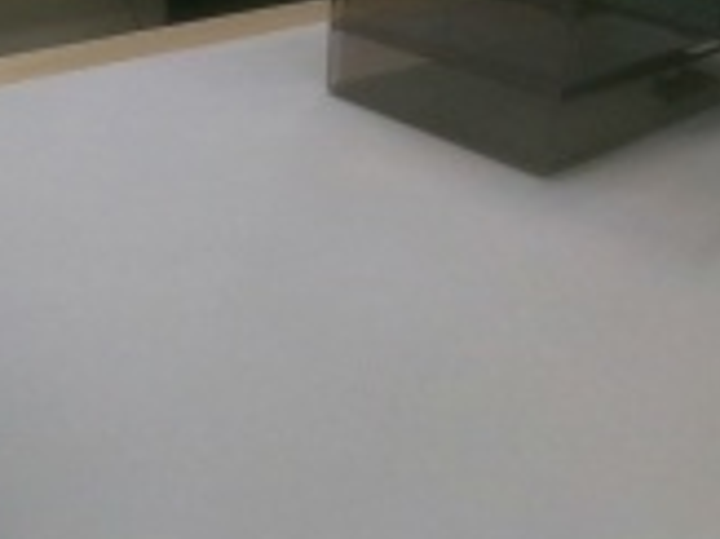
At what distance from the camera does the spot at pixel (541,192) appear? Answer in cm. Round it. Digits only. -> 40
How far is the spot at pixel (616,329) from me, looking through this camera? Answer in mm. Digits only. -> 312
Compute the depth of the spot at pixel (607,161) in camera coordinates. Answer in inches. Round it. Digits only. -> 17
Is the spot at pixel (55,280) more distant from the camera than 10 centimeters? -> Yes
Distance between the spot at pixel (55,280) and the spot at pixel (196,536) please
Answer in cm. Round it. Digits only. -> 13
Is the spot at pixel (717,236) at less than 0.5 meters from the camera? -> Yes
